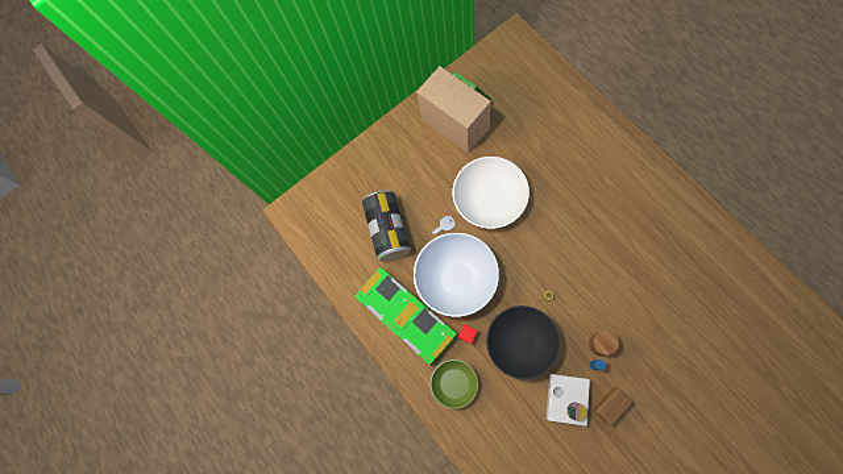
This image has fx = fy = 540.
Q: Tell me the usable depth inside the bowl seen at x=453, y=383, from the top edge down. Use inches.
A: 0.9
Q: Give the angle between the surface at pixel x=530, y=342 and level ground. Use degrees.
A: 1
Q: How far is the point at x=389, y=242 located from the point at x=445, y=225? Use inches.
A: 5.0
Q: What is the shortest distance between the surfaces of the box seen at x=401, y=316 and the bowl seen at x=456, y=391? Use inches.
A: 0.4
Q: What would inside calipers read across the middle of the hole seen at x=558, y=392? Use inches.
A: 0.7
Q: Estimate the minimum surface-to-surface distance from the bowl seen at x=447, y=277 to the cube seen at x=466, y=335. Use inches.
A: 0.8
